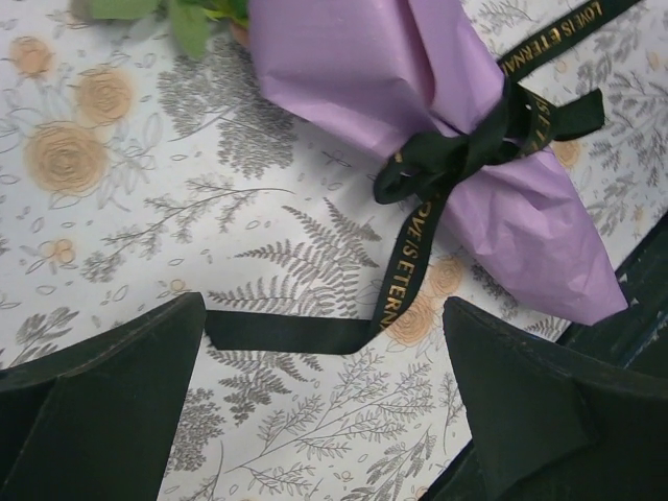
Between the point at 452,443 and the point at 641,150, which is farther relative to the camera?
the point at 641,150

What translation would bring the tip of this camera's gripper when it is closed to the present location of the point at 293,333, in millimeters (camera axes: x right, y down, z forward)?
(-20, 34, 121)

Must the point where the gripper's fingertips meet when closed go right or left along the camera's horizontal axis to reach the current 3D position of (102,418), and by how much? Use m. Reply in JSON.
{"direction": "left", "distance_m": 0.045}

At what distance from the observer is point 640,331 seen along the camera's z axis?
0.366 m

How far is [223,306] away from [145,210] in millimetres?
74

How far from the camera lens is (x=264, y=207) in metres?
0.259

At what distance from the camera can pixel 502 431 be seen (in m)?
0.100

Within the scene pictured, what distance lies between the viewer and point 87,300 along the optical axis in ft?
0.768

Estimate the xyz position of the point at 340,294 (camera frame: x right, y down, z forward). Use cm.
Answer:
(1.0, 2.7, 27.8)

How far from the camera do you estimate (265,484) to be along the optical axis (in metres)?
0.273

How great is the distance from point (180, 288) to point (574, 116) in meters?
0.263

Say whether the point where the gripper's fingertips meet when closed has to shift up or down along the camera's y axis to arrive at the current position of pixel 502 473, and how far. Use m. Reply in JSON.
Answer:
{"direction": "down", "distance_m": 0.036}

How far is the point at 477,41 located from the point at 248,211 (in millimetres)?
169

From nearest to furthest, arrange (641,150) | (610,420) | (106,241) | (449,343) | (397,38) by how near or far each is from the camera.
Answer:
(610,420)
(449,343)
(397,38)
(106,241)
(641,150)

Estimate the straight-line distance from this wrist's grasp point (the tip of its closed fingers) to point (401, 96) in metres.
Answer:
0.114

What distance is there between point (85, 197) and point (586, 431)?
0.820 ft

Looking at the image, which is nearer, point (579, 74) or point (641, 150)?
point (579, 74)

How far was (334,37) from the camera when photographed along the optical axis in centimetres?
18.6

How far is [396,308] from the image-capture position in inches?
10.46

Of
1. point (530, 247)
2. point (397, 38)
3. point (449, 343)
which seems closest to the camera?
point (449, 343)

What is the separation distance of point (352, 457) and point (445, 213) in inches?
7.20

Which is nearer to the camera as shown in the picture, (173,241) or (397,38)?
(397,38)

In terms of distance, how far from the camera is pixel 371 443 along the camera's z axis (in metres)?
0.294

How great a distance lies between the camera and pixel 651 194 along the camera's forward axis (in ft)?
1.168

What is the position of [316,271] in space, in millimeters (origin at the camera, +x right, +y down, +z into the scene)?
(-6, 12, 272)

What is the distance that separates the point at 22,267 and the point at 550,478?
10.19 inches

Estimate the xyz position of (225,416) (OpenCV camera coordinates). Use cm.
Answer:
(-6.4, 10.5, 26.2)
